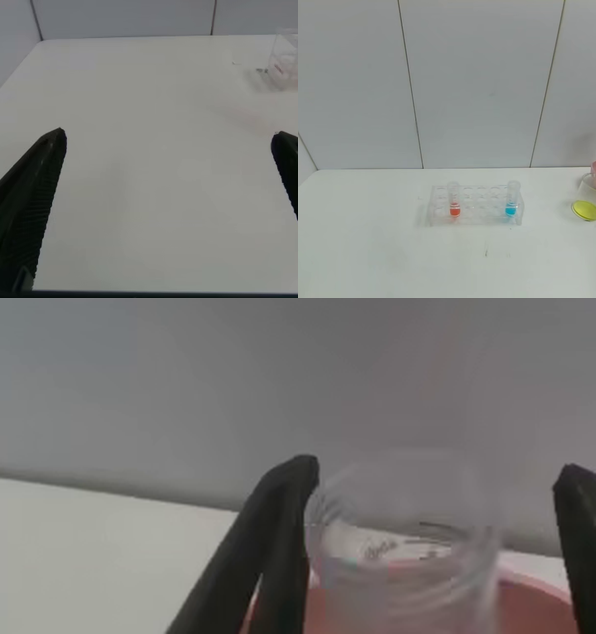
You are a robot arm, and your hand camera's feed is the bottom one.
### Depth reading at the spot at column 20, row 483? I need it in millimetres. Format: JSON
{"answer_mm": 301}

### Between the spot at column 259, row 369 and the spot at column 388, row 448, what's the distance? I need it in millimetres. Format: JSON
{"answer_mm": 54}

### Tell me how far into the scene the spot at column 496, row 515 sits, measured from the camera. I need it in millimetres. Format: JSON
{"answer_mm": 242}

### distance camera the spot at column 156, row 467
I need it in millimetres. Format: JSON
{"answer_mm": 277}

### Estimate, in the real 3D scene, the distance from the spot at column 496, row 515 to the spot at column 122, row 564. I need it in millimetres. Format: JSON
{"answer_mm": 152}

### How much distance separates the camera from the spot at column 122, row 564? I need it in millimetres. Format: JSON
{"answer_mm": 267}

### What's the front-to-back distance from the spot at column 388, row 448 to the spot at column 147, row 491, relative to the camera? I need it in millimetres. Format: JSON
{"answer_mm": 62}

